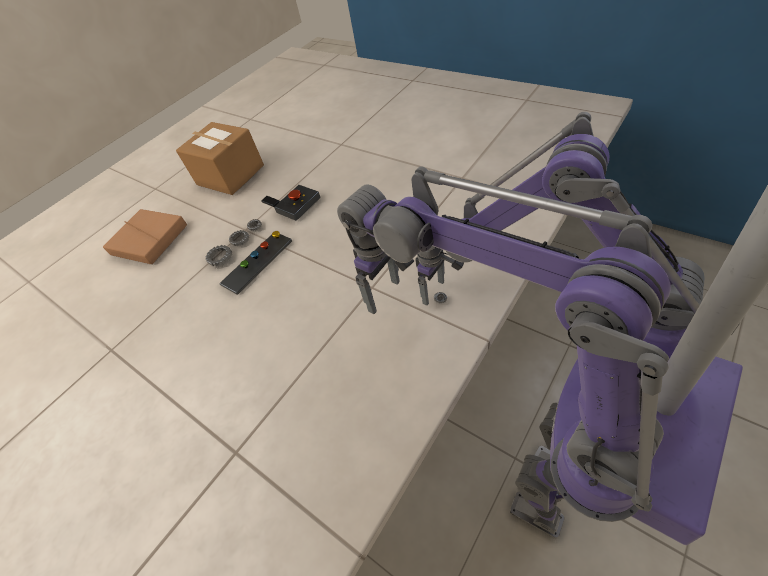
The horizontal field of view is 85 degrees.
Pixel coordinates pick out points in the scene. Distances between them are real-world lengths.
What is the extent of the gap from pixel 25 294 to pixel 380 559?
1.634m

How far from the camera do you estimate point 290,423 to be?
1.092 meters

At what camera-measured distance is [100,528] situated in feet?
3.276

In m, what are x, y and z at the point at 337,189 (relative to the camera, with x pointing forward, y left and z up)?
(1.676, 0.185, 0.392)

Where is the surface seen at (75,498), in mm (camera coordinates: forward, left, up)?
(1053, 770, -526)

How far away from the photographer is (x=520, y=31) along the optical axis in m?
2.019

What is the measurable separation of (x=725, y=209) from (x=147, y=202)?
106.29 inches

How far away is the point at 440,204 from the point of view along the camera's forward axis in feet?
5.023

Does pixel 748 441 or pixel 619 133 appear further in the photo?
pixel 619 133

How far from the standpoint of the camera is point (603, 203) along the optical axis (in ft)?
2.434

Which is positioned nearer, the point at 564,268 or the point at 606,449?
the point at 564,268

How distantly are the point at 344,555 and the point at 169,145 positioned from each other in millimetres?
2015

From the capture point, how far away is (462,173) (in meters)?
1.623

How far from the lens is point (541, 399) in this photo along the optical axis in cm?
182.2

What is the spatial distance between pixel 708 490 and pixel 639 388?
418 mm

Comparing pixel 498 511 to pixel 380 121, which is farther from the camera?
pixel 380 121

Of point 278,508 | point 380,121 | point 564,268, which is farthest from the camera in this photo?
point 380,121

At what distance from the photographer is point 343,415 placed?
1084 mm

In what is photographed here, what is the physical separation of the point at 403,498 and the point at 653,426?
138.1cm

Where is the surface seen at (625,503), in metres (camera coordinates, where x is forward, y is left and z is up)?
(0.725, -0.415, -0.370)

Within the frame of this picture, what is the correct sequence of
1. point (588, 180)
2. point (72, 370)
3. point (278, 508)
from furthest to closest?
point (72, 370) > point (278, 508) > point (588, 180)

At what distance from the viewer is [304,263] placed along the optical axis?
1.446m

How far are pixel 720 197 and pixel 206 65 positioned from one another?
454.9 centimetres
